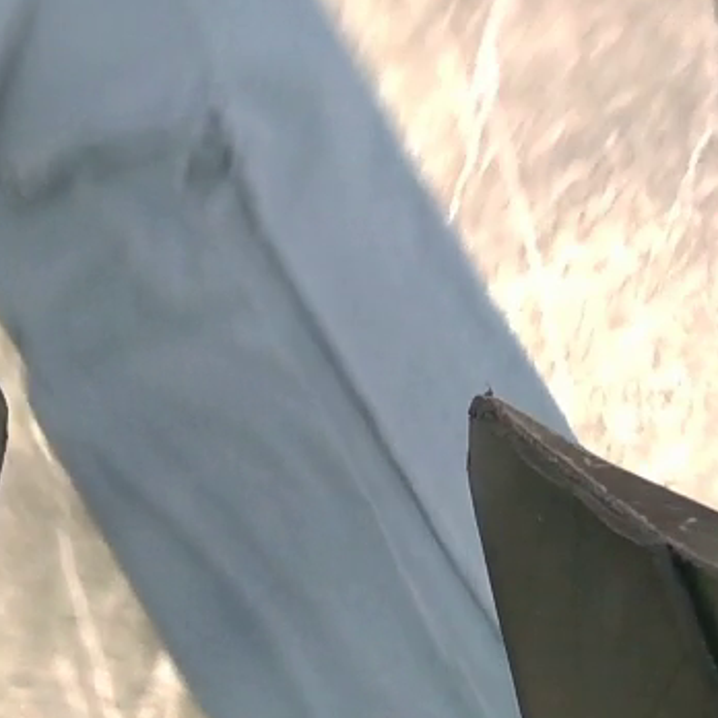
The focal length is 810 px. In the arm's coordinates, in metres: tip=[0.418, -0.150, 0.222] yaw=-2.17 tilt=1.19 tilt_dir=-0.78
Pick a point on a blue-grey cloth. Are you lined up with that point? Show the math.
Blue-grey cloth: at (73, 21)
Spot straight below the gripper: (47, 480)
Error right in the image ≈ -0.009 m, after correcting for the viewing angle (in raw pixels, the point is right of the landing spot)
Error up in the image ≈ 0.210 m
Image right, in the arm's axes = (cos(yaw), sin(yaw)) = (cos(-2.17), sin(-2.17)) = (-0.564, -0.826)
Image up, in the arm's axes = (-sin(yaw), cos(yaw)) = (0.826, -0.564)
Move = error right × image right + error up × image up = -0.009 × (-0.564, -0.826) + 0.210 × (0.826, -0.564) = (0.179, -0.111) m
Target = tip + move = (0.418, -0.150) + (0.179, -0.111) = (0.597, -0.261) m
Distance to move = √(0.179² + (-0.111)²) = 0.211 m
Lined up (within 0.02 m)? 0.211 ≥ 0.02, so no
